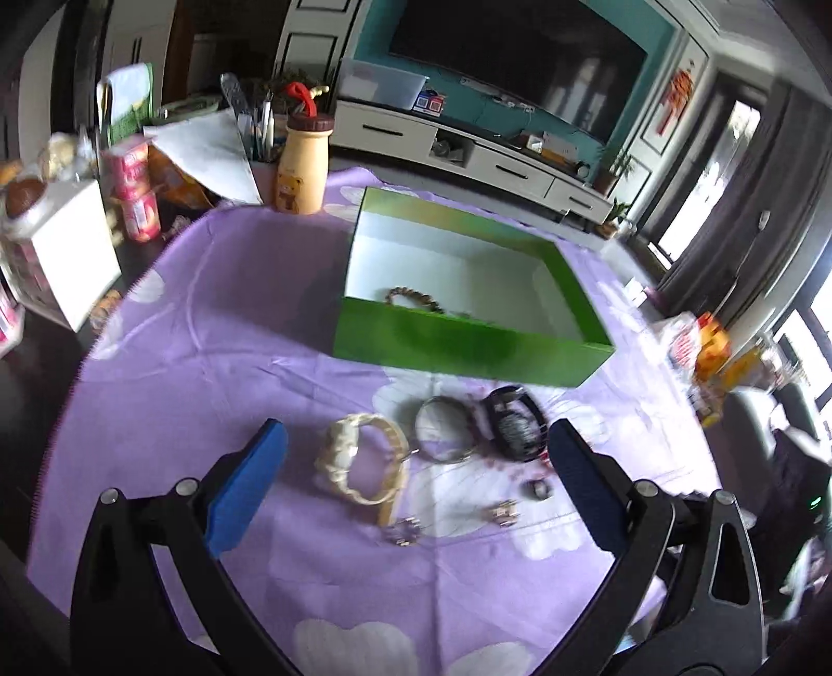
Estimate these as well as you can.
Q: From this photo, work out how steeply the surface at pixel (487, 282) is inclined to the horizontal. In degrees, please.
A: 1
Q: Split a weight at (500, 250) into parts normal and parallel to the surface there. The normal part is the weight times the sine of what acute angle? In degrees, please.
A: 2
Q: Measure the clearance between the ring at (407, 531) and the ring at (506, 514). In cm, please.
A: 6
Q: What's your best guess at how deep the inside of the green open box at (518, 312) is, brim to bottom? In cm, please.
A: 7
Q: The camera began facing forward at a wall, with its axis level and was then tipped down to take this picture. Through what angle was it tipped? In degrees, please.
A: 46
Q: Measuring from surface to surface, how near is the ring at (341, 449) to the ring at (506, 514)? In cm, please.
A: 7
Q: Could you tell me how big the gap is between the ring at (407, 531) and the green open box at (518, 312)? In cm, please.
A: 13
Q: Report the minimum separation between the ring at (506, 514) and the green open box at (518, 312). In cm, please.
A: 12
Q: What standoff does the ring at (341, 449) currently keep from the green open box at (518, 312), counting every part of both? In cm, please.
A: 6
